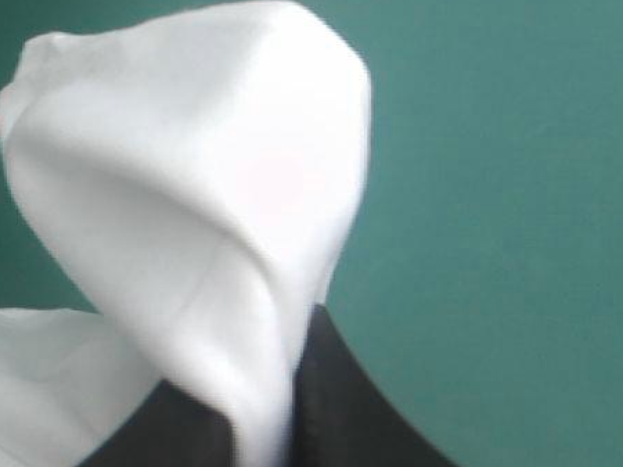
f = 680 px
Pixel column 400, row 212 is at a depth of 40.2 centimeters.
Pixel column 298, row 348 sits 10.2 centimeters from the camera.
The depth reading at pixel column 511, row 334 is 40.0 centimeters.
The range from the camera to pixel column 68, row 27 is 39.2 centimeters.
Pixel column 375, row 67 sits 41.1 centimeters from the camera.
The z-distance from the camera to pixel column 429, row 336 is 39.5 centimeters.
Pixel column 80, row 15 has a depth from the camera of 39.4 centimeters.
